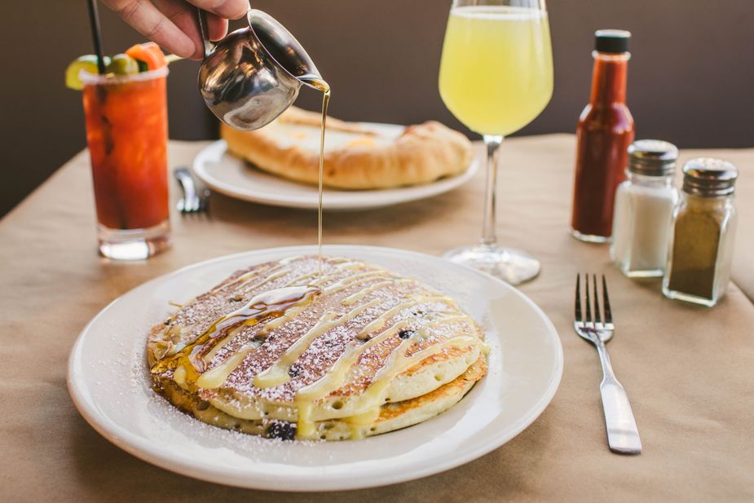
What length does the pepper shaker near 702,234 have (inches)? around 4.0 inches
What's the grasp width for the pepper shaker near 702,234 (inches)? around 1.7 inches
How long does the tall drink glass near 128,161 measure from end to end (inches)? around 5.7 inches
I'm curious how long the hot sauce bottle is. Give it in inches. around 6.9 inches
